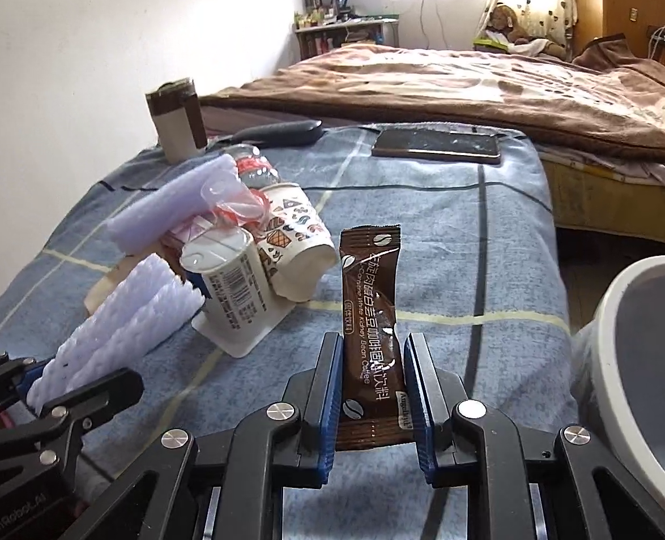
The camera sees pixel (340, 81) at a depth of 105.9 cm.
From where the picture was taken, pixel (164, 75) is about 139.0 cm away.
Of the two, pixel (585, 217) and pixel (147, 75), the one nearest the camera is pixel (585, 217).
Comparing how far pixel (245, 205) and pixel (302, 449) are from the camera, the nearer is pixel (302, 449).
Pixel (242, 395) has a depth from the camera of 18.4 cm.
